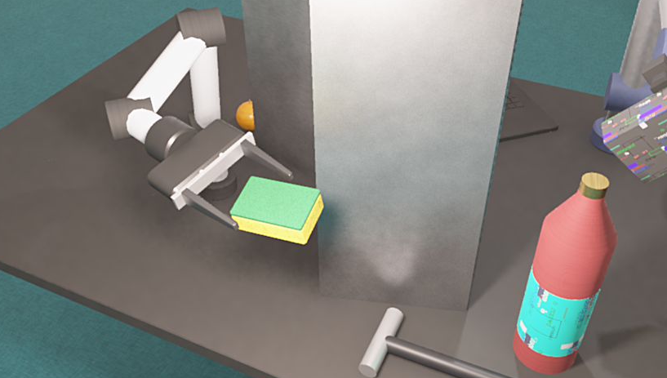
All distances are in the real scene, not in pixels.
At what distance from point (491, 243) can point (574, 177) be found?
262mm

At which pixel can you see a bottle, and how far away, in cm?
(566, 278), 80.9 cm

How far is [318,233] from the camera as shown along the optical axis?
37.66 inches

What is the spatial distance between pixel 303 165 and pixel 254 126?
14.1 centimetres

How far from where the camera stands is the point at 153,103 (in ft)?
3.015

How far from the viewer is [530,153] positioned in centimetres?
132.7

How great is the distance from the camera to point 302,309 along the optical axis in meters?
1.022

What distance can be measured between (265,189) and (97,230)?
0.516 meters

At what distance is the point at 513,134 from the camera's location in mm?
1359

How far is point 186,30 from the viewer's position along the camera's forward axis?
934 millimetres

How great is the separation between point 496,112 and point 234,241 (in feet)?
1.766

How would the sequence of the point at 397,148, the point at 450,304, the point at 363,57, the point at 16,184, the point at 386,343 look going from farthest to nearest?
the point at 16,184 → the point at 450,304 → the point at 386,343 → the point at 397,148 → the point at 363,57

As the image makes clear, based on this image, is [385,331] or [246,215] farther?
[385,331]

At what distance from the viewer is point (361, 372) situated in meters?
0.927

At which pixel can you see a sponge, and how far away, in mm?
[277, 209], 755 mm

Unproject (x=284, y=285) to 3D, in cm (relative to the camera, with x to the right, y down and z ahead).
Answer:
(-7.8, 15.4, 106.0)

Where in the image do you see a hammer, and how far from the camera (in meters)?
[424,357], 0.923 meters

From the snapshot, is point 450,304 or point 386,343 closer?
point 386,343

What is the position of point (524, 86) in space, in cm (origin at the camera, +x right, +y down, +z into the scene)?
(44.1, -23.7, 153.0)

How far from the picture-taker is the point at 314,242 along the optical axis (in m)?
1.137
